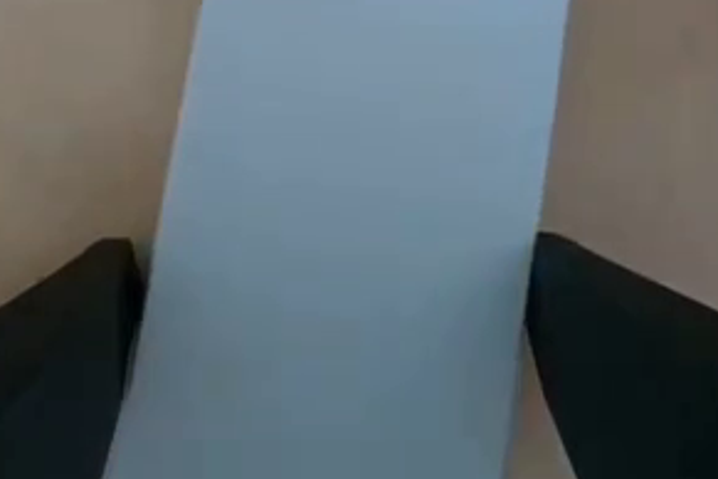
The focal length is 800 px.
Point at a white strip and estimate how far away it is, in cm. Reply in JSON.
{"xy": [317, 433], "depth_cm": 10.2}
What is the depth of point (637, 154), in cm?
11.7
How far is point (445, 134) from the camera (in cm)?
10.7
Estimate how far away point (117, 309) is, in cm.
9.5
